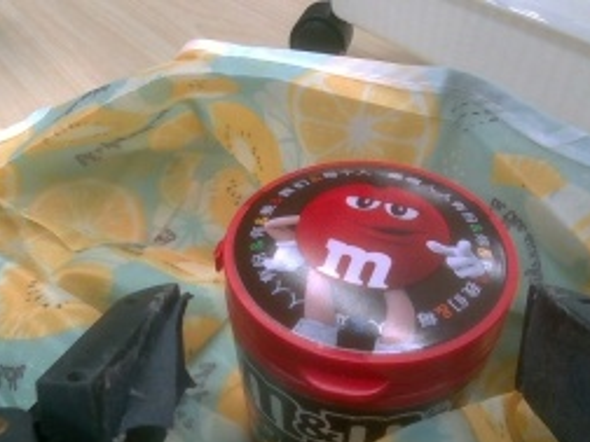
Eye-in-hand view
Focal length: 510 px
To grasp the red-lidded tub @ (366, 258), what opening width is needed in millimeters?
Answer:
about 59mm
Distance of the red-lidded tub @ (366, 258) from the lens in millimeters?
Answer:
about 113mm
